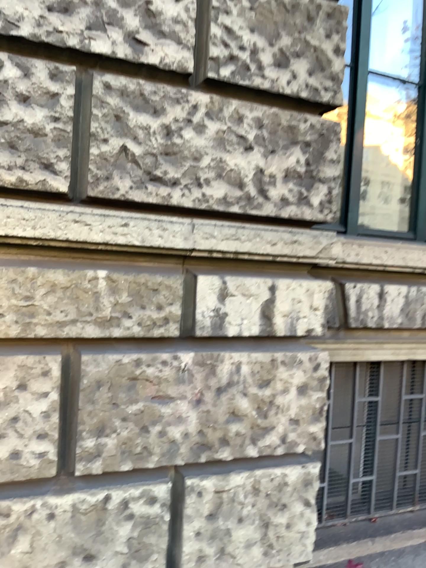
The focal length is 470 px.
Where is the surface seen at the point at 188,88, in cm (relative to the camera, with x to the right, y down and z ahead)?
(-9, -74, 186)

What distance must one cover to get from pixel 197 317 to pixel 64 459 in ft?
2.34

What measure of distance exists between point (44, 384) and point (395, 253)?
1.88 metres

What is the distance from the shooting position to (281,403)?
80.7 inches

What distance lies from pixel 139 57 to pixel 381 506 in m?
2.84

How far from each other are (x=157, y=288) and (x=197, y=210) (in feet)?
1.14

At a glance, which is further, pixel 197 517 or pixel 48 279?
pixel 197 517

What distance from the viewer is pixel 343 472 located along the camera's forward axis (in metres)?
2.83

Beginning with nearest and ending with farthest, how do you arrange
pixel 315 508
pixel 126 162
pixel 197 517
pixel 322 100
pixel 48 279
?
pixel 48 279 → pixel 126 162 → pixel 197 517 → pixel 322 100 → pixel 315 508

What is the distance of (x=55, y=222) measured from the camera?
1.63 meters

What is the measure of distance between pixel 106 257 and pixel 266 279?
0.68 metres

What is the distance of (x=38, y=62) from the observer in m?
1.63

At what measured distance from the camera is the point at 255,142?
77.1 inches

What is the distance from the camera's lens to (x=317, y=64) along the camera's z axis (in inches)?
80.4

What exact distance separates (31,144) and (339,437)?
2.30 metres

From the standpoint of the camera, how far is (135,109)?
5.80 ft

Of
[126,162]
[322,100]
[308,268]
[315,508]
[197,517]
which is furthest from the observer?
[315,508]

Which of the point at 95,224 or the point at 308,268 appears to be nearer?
the point at 95,224

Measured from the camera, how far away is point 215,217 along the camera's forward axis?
1910 millimetres

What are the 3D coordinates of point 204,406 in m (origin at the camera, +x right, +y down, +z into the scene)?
(-0.03, 0.52, 1.92)

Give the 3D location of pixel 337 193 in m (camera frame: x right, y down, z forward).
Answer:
(0.56, -0.38, 2.12)

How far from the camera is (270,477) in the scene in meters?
2.05

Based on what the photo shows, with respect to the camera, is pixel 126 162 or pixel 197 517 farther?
pixel 197 517
